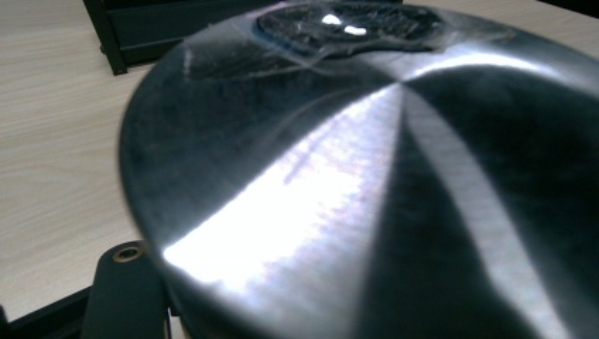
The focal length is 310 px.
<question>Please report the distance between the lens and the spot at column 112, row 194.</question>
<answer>roughly 13.3 cm</answer>
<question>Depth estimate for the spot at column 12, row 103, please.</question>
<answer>roughly 18.9 cm</answer>
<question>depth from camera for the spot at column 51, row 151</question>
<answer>roughly 16.0 cm</answer>
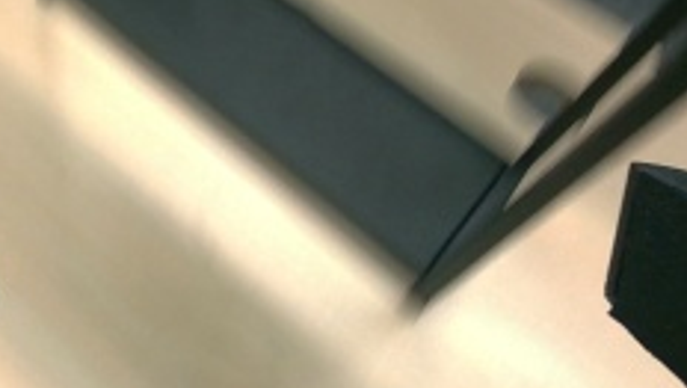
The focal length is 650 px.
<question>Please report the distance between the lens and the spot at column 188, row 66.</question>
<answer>roughly 40.0 cm</answer>
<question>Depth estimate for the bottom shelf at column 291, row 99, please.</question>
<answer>roughly 40.7 cm</answer>
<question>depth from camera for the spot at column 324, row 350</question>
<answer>roughly 34.7 cm</answer>
